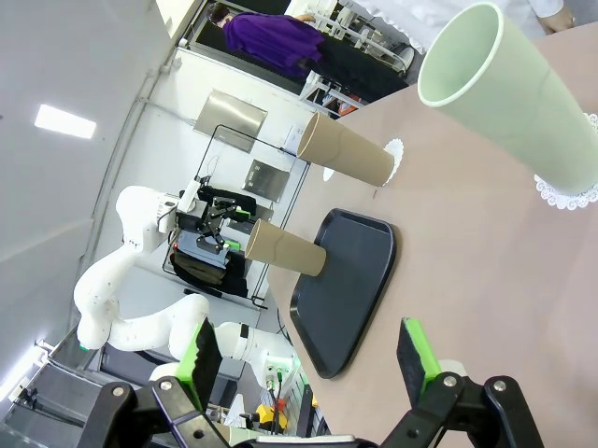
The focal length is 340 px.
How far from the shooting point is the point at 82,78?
223.1 centimetres

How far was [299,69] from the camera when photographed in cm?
238.9

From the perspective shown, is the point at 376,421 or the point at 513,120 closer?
the point at 513,120

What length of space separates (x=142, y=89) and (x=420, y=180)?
4.186 metres

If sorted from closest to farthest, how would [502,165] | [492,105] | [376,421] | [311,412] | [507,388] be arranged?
[507,388], [492,105], [502,165], [376,421], [311,412]

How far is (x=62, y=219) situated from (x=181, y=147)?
1.758 meters

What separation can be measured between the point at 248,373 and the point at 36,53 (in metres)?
4.093

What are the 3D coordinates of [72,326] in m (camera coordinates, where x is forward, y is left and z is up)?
(3.750, 3.149, -1.265)

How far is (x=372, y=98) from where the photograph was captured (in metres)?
2.411

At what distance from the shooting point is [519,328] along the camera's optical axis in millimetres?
236

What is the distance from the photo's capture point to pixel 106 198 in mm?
3679

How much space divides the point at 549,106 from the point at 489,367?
0.706 feet

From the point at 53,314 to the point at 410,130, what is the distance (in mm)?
4132

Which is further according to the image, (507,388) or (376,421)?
(376,421)

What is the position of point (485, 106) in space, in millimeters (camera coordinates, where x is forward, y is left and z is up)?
(169, -106, 74)

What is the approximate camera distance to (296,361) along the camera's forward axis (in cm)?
97.2

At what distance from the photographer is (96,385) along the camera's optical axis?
2840 mm

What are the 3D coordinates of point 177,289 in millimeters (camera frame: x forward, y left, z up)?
(4140, 1637, -730)

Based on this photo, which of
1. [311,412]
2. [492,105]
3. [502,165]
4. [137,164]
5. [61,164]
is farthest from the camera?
[137,164]

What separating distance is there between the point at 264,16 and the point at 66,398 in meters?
3.998

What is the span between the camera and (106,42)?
2.308 metres

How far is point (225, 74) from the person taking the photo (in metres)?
4.021

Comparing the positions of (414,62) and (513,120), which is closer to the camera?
(513,120)
